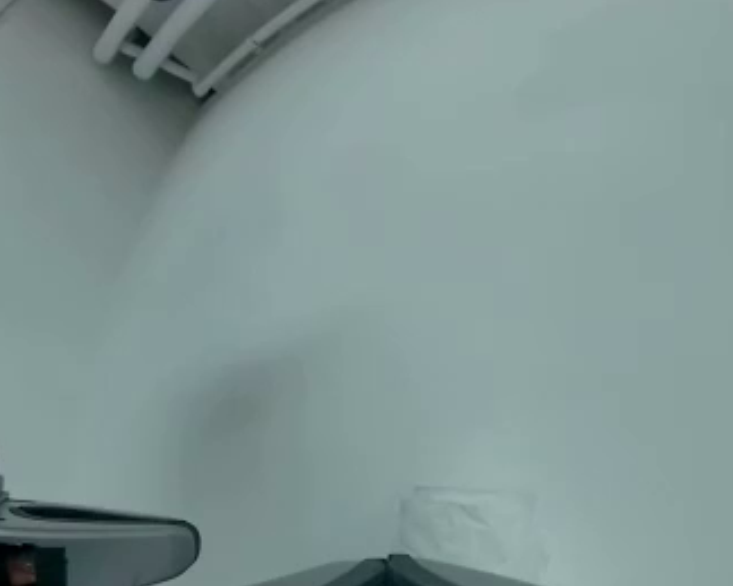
The spot at pixel x=245, y=168 — depth? Reply in plain English. About 627 mm from the camera.
What is the depth value of the spot at pixel x=580, y=220? Reply in plain English. It's 218 mm away.
Measure how far the spot at pixel x=525, y=200 and the spot at pixel x=521, y=132 are from each other. Reply in plain English. My estimate is 83 mm.
How much distance separates the camera from the spot at pixel x=313, y=225? Reply in plain English. Its depth is about 397 mm.
What's the distance to the spot at pixel x=575, y=261 from the camera position? Reply in plain English. The depth is 206 mm.
